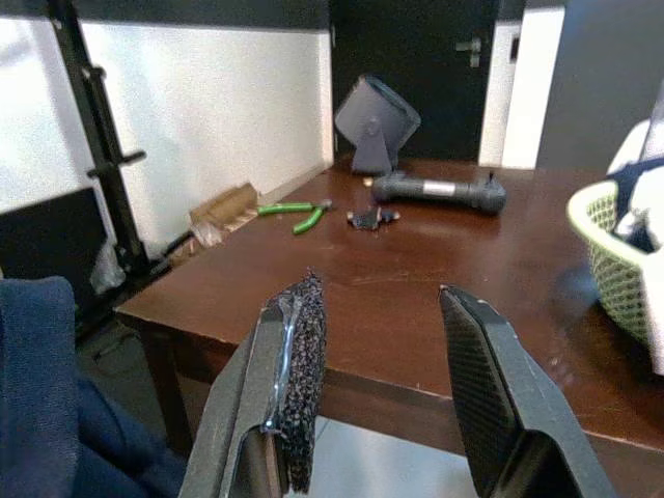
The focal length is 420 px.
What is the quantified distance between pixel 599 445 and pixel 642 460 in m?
0.024

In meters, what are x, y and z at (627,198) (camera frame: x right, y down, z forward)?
(0.310, -0.049, 0.448)

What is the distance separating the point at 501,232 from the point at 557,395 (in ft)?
1.841

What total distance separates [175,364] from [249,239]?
8.16 inches

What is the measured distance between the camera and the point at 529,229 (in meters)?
0.605

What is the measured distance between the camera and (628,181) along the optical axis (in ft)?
1.494

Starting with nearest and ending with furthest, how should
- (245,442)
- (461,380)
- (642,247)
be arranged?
(245,442) < (461,380) < (642,247)

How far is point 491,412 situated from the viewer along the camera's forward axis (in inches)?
2.96

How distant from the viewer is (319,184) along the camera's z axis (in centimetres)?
81.7

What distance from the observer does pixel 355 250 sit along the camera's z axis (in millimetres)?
551

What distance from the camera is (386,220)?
63.0 centimetres

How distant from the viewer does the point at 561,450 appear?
0.063 m

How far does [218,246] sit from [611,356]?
44.5 cm

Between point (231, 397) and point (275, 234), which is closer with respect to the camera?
point (231, 397)

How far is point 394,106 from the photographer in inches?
31.36

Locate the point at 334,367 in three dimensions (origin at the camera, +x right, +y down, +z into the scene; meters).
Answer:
(0.000, 0.100, 0.345)

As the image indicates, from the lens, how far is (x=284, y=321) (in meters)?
0.080

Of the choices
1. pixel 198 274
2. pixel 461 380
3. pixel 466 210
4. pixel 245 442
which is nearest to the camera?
pixel 245 442

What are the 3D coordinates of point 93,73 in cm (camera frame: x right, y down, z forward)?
(-75.8, -54.1, 132.9)

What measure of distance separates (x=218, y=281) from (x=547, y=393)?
438mm

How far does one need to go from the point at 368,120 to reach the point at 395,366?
56.4 centimetres

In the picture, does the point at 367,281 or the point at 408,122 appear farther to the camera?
the point at 408,122

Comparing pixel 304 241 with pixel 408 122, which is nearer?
pixel 304 241
